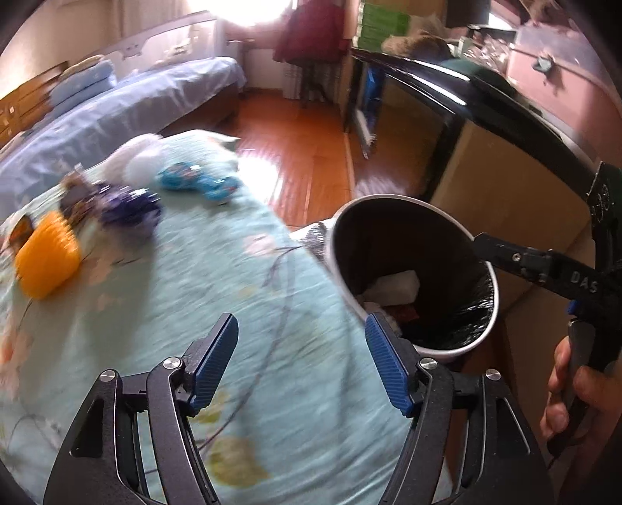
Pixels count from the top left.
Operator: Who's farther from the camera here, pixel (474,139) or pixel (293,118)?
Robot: Pixel (293,118)
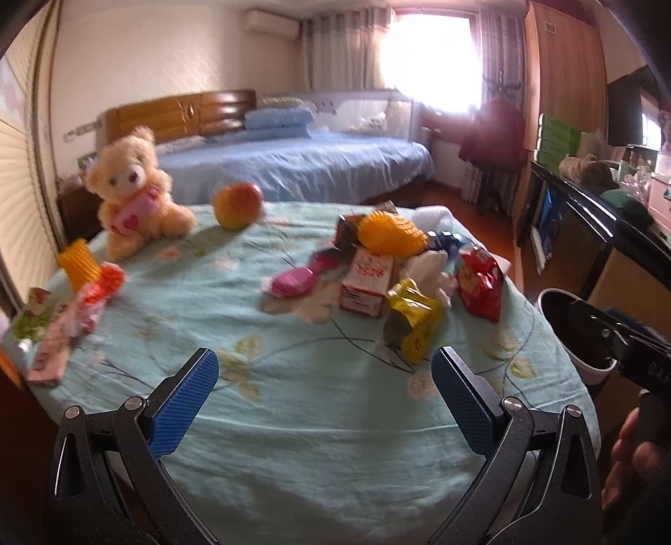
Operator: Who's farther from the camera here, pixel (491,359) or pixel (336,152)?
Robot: Pixel (336,152)
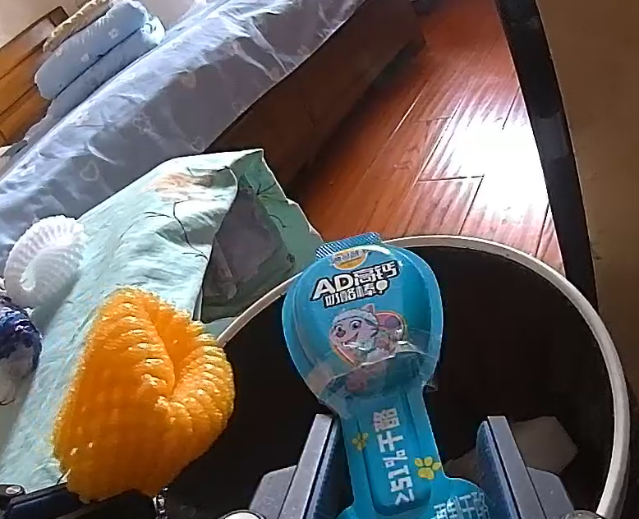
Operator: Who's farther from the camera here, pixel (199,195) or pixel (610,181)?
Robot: Pixel (199,195)
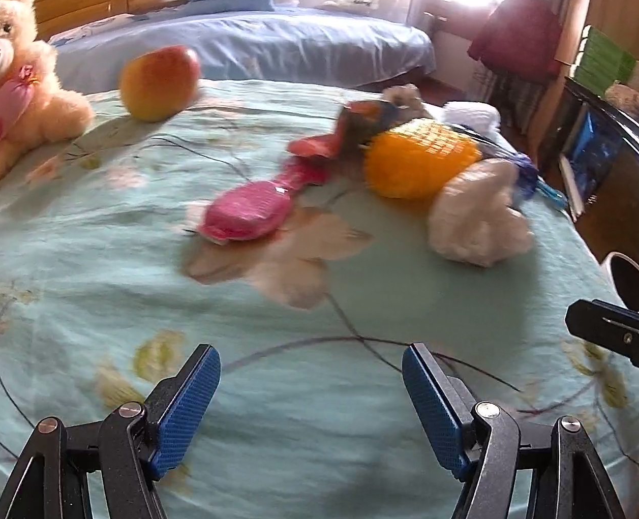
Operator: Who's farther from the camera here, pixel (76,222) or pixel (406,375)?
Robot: Pixel (76,222)
